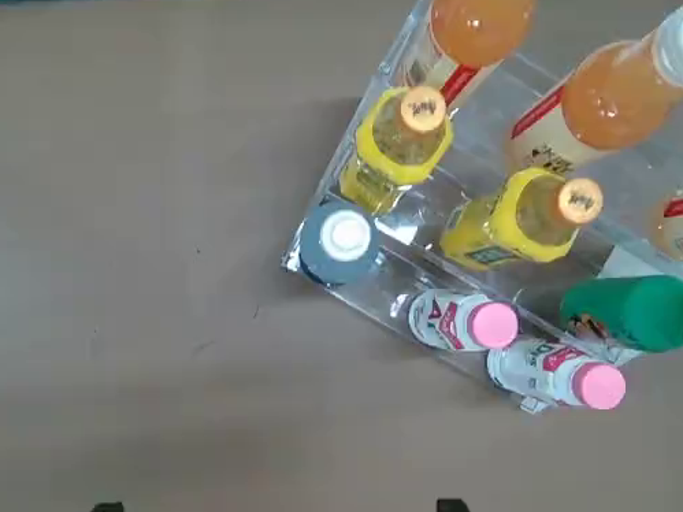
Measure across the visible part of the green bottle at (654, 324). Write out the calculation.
True size ≈ 6.3 cm
Edge pixels: (654, 275), (654, 352)
Size in the image = 352 - 275 = 77 px
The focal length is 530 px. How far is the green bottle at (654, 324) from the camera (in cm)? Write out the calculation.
Depth = focal length * true size / size in the image = 530 * 6.3 / 77 = 43.4 cm
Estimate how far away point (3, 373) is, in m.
0.620
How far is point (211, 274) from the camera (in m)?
0.626
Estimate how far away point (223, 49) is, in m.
0.616
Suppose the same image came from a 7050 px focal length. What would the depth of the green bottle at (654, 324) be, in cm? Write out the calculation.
Depth = focal length * true size / size in the image = 7050 * 6.3 / 77 = 576.8 cm
